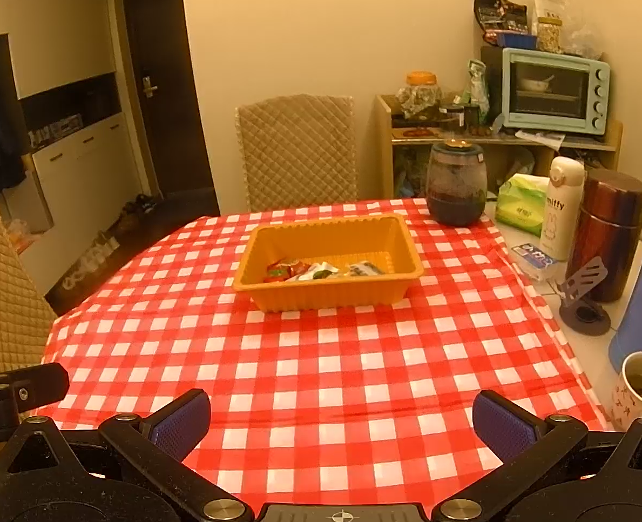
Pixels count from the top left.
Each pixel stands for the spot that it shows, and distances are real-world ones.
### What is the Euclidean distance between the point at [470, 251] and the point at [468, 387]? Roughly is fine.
It's about 0.33 m.

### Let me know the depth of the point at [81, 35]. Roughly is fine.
The camera is 2.31 m from the point at [81, 35].

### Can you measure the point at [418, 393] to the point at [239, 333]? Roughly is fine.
0.28 m

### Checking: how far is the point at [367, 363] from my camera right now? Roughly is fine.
Around 0.51 m.

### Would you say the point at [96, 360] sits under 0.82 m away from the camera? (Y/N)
Y.

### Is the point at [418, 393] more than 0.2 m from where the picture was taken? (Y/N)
Y.

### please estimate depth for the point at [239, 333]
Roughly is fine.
It's roughly 0.58 m from the lens.

